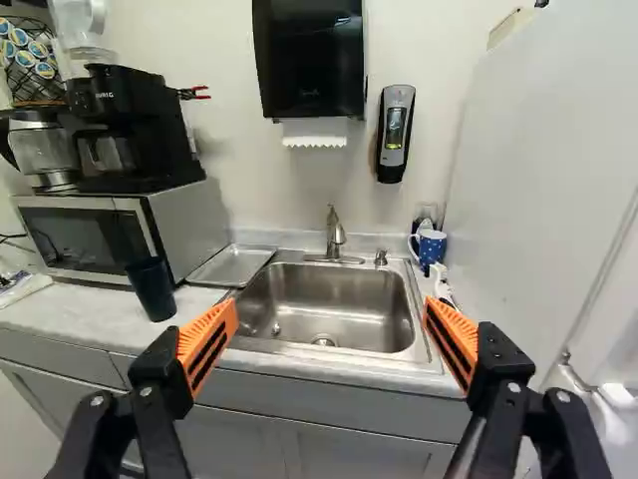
Which one's nearer, the microwave at (x=185, y=230) or the metal tray at (x=233, y=265)?
The microwave.
The dark blue cup at (x=152, y=288) or the counter at (x=71, y=303), which one's closer?
The dark blue cup.
Please tell me the depth of the dotted mug at (x=431, y=246) as seen from the camera. In cm, please.
81.1cm.
Taking depth into account, what's the distance between the dotted mug at (x=431, y=246) and the sink at (x=329, y=299)? In cm, please.
43.6cm.
Give me the depth of the faucet at (x=336, y=234). In cm, please.
72.4cm.
